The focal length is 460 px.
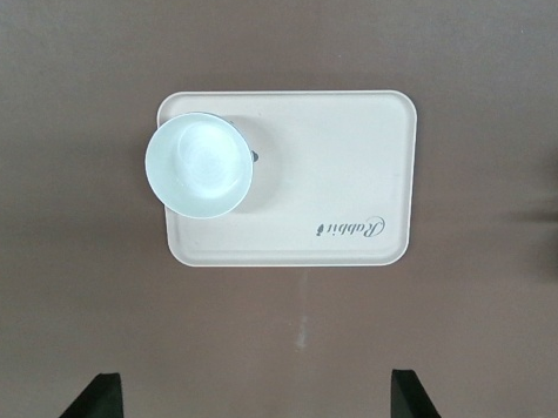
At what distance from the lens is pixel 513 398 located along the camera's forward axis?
650 millimetres

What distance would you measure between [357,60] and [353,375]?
427 millimetres

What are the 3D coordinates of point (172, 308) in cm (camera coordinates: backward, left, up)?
(-62.4, 14.6, -13.5)

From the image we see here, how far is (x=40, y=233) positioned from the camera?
59.7 cm

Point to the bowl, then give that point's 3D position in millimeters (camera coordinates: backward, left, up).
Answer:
(199,163), at (-546, 95, 54)

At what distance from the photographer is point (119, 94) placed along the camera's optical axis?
544 millimetres

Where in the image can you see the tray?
(355, 156)

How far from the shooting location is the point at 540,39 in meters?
0.51

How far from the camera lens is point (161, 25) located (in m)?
0.52

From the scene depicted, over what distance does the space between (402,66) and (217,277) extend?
1.153ft

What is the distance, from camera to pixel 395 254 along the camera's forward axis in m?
0.59

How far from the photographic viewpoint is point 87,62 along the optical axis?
534mm

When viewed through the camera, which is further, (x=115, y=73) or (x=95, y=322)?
(x=95, y=322)

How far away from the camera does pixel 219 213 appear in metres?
0.53

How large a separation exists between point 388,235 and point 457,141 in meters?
0.14

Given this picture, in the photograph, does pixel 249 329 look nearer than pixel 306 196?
No

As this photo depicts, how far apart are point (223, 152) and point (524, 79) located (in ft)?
1.19

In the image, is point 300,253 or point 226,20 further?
point 300,253

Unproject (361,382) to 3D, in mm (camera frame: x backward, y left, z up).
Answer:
(-649, -118, -249)
